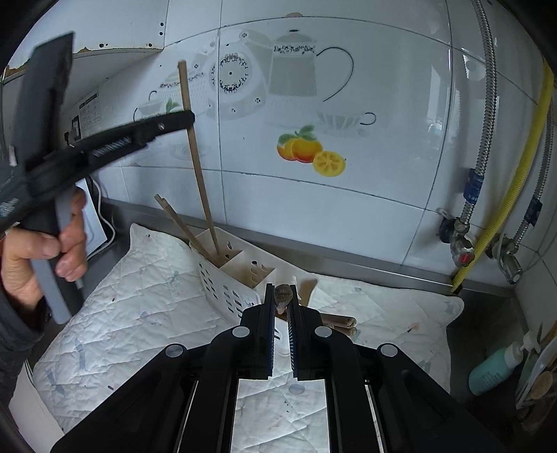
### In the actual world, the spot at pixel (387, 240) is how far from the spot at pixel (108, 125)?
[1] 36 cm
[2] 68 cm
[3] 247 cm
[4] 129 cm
2

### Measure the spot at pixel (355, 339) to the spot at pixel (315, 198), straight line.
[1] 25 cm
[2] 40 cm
1

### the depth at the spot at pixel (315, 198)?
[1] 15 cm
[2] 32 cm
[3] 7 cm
2

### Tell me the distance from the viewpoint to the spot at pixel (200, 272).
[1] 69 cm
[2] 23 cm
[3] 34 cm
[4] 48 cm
3

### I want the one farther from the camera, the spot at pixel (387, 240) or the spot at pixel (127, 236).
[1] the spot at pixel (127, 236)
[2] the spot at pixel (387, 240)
1

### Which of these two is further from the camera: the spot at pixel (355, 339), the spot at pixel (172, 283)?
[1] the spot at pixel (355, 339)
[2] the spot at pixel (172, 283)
2

